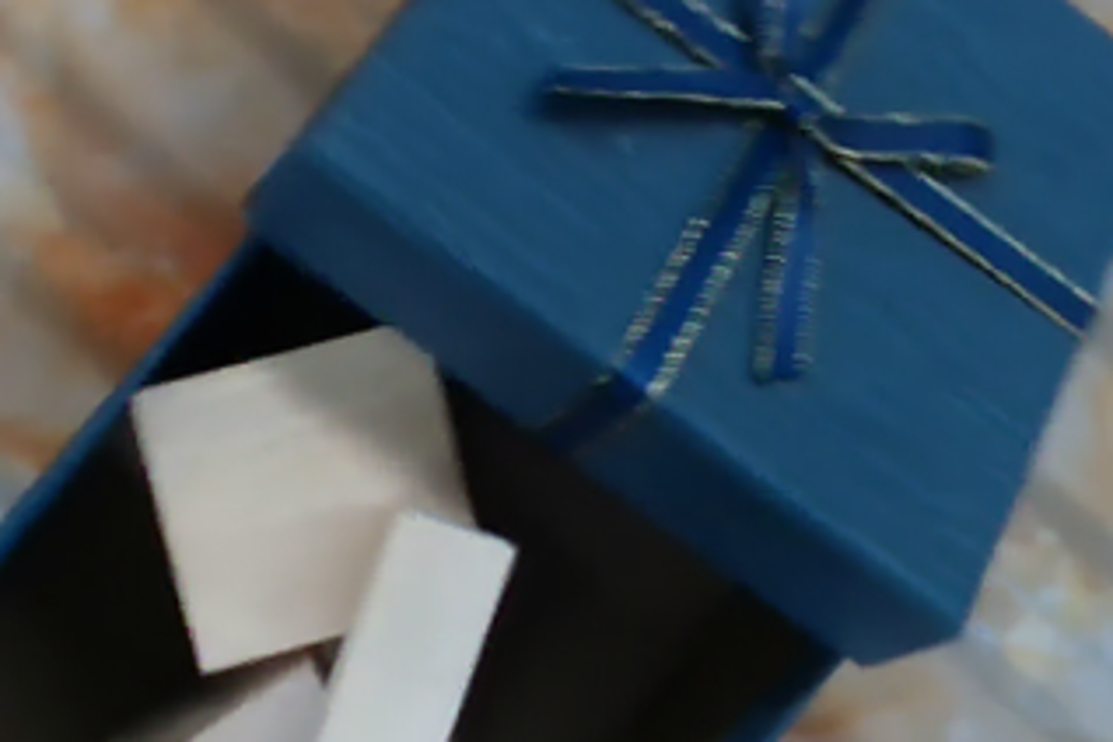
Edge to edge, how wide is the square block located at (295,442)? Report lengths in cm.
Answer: The real-world width of the square block located at (295,442) is close to 6.0 centimetres.
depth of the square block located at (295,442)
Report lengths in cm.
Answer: Along the camera's viewing axis, the square block located at (295,442) is 31.6 centimetres out.
